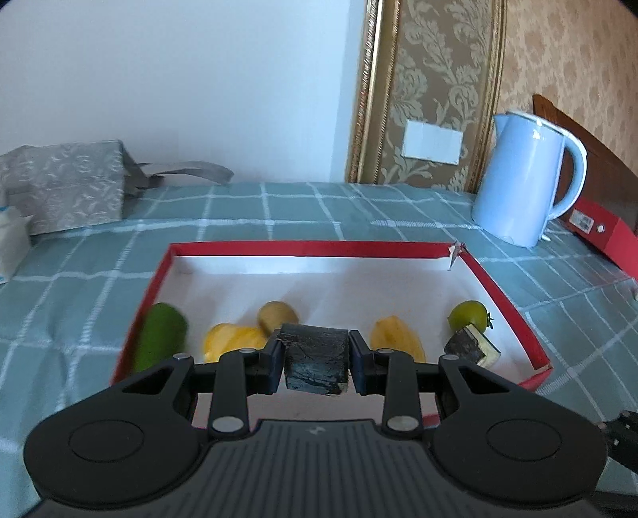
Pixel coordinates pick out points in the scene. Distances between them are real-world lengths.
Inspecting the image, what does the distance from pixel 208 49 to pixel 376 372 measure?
0.688 meters

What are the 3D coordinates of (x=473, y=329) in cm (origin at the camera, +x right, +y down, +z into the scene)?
(12.3, 4.9, 20.7)

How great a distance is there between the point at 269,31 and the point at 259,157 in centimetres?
30.6

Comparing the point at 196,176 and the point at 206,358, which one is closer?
the point at 206,358

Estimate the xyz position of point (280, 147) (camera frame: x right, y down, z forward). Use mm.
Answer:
(-83, -278, 658)

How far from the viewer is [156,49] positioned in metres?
0.450

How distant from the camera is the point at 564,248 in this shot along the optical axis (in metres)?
0.476

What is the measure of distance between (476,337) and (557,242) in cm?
51.3

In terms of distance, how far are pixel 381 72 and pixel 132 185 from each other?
52.3 centimetres

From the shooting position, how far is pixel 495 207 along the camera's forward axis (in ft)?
1.491

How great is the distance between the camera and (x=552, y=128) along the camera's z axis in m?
0.348

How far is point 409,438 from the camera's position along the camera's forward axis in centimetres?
5.7

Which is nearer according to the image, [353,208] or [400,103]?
[353,208]

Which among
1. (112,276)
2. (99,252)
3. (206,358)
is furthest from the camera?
(99,252)

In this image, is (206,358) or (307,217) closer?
(206,358)

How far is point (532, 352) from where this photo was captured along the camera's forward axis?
19.8 cm

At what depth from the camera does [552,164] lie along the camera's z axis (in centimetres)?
37.9

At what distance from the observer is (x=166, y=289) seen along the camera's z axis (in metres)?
0.245

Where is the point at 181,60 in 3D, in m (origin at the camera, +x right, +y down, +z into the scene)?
(-0.292, -0.445, 0.486)

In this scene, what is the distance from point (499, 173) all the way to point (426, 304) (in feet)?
1.091

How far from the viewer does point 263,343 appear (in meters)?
0.196

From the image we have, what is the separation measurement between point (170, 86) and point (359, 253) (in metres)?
0.565

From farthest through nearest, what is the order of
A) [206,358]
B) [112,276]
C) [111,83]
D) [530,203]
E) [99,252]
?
[111,83], [530,203], [99,252], [112,276], [206,358]
